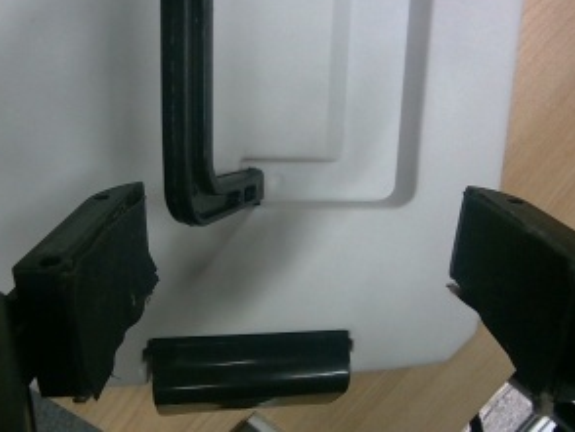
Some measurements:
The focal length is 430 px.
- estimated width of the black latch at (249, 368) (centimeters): 2.5
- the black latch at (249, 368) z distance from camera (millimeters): 142
